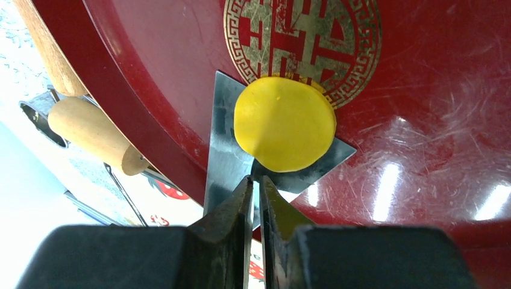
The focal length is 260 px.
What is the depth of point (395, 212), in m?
0.14
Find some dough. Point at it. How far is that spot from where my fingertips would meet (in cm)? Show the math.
Where the fingertips would meet: at (256, 179), depth ≈ 14.9 cm
Dough: at (284, 115), depth ≈ 12.5 cm
Ahead = object depth − fingertip depth = 12.5 − 14.9 = -2.4 cm
Right of the fingertips ≈ 1.4 cm
Down from the fingertips ≈ -3.3 cm
Distance = √(ahead² + right² + down²) = √((-2.4)² + 1.4² + (-3.3)²) = 4.3 cm
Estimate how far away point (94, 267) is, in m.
0.03
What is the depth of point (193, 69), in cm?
15.2
